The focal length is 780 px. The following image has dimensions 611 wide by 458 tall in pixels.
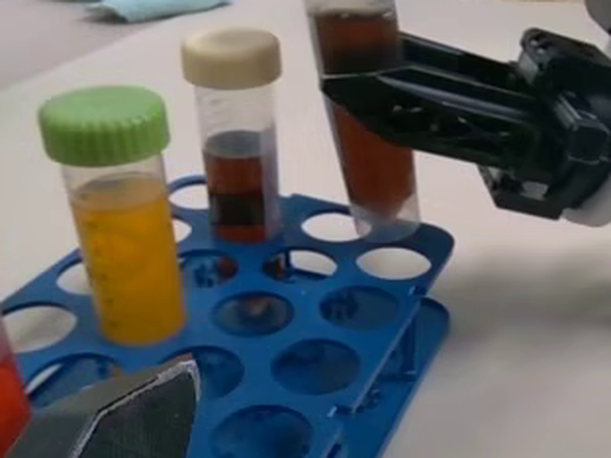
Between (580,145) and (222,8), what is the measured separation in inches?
23.47

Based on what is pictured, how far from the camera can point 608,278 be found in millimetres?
351

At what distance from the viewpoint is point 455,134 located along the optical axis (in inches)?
10.22

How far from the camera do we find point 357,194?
28.9 cm

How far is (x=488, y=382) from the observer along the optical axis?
28.9 centimetres

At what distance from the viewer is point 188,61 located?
0.900 ft

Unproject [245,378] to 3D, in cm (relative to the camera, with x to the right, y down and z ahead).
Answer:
(-1.8, 4.5, 23.3)

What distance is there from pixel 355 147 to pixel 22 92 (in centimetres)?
38.4

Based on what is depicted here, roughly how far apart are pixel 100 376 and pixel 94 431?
179mm

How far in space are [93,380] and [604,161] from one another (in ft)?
0.60

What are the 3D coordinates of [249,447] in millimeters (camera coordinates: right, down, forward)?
(-16, 61, 214)

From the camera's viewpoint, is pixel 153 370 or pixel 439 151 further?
pixel 439 151

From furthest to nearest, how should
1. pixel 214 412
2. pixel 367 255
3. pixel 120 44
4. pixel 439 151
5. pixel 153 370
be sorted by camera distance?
pixel 120 44, pixel 367 255, pixel 439 151, pixel 214 412, pixel 153 370

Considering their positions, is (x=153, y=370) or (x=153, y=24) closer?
(x=153, y=370)

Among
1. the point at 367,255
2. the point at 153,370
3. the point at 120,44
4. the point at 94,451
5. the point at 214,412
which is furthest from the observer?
the point at 120,44

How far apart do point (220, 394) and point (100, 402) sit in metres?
0.16

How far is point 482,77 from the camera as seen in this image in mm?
280

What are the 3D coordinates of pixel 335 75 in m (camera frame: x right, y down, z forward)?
(0.010, -0.049, 0.257)

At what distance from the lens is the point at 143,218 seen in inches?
9.21

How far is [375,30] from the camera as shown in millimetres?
250

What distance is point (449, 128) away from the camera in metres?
0.26

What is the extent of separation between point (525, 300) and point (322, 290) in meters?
0.11

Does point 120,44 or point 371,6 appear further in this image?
point 120,44
